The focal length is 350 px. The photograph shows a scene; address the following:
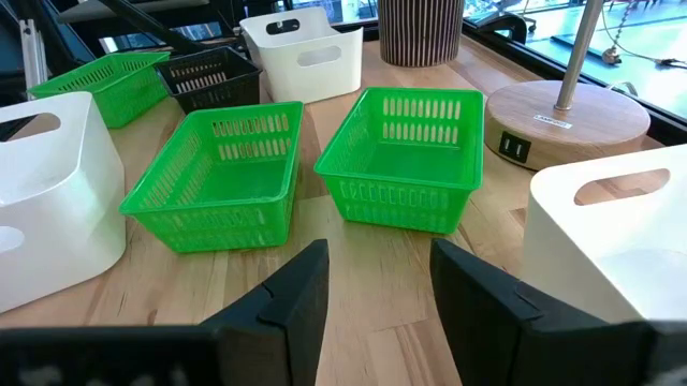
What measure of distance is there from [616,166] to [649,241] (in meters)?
0.085

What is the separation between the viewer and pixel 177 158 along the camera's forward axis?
11.95 inches

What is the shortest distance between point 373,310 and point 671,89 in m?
0.422

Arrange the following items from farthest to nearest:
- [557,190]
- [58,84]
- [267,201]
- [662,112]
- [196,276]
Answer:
[58,84], [662,112], [196,276], [267,201], [557,190]

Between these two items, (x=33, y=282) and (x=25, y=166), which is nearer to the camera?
(x=33, y=282)

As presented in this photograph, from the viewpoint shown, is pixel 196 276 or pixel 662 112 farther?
pixel 662 112

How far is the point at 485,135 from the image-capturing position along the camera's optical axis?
1.160 feet

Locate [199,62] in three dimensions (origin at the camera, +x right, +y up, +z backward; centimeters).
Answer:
(-22.3, 19.6, -51.6)

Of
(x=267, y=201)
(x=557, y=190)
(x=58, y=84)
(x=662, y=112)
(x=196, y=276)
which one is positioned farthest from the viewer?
(x=58, y=84)

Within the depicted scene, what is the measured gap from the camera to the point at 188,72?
1.688 ft

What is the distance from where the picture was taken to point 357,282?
0.780ft

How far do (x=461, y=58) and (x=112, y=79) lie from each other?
55.3 centimetres

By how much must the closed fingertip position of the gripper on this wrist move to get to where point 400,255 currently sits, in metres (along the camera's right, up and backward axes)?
(0.027, -0.026, -0.144)

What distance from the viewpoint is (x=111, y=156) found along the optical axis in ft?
1.090

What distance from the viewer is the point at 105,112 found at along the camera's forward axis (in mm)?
437

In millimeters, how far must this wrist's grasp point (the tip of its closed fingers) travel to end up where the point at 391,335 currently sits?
118

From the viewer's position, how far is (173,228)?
24.5cm

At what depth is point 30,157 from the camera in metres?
0.345

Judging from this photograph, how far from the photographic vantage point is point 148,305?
0.775 feet

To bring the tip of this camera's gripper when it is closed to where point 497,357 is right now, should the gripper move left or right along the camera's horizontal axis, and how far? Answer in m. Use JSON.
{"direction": "right", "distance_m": 0.018}

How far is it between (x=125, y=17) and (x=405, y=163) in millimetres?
564

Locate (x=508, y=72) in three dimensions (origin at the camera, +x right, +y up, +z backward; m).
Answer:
(0.229, 0.175, -0.497)

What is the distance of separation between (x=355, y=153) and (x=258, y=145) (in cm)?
10.9

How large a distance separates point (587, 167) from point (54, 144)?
0.460 metres

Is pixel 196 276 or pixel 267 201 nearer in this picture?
pixel 267 201

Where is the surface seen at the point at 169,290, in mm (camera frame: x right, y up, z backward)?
(-127, -68, -245)

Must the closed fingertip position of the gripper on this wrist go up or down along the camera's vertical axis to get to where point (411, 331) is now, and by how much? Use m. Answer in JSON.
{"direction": "down", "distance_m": 0.064}
